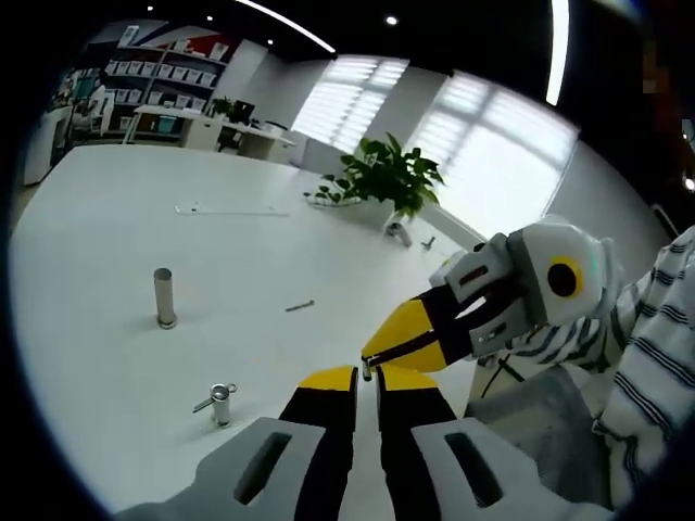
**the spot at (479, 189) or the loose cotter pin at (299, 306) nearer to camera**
the loose cotter pin at (299, 306)

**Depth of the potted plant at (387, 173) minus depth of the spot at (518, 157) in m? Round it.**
approx. -1.1 m

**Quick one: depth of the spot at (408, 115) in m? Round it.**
approx. 2.4 m

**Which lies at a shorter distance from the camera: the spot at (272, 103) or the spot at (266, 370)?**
the spot at (266, 370)

